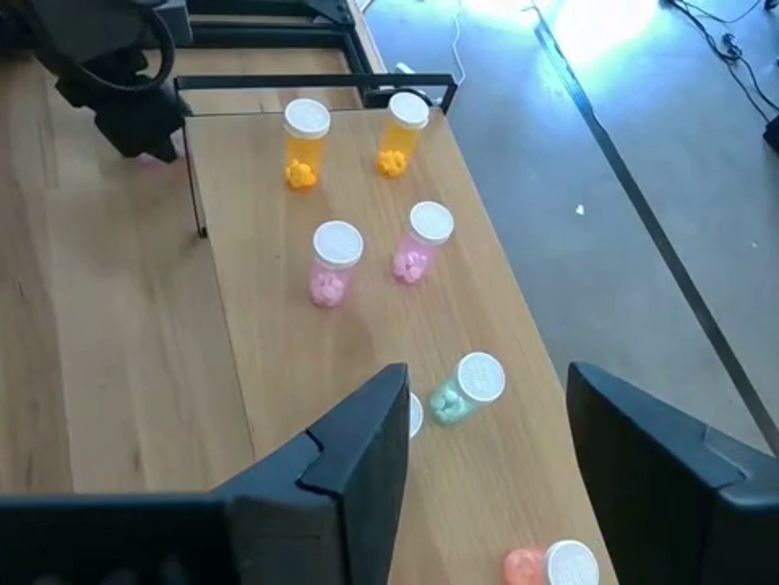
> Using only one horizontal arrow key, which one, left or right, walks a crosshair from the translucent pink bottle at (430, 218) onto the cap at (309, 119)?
Left.
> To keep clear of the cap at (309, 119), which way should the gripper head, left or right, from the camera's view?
Right.
